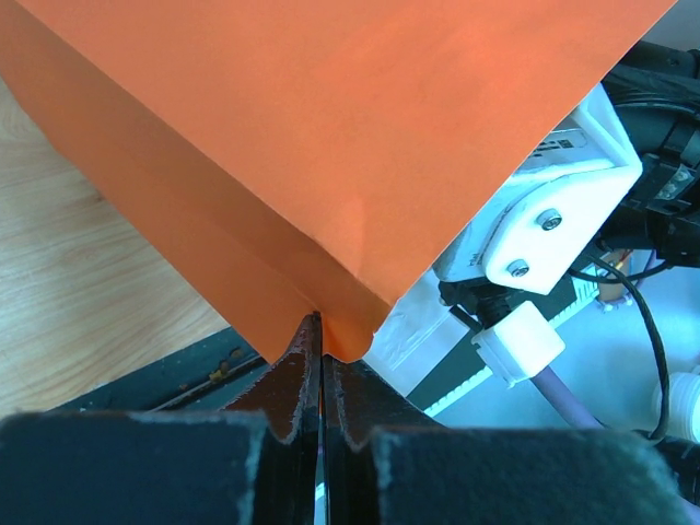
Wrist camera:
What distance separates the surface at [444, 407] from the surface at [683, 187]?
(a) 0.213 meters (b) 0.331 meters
(b)
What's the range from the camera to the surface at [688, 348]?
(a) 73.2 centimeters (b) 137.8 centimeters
(a)
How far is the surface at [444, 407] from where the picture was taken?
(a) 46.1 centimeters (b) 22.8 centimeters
(a)
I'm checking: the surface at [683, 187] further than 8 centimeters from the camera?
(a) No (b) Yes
(b)
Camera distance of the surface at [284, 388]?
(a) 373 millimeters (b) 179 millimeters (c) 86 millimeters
(c)
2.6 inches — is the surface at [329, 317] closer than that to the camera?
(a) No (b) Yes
(a)
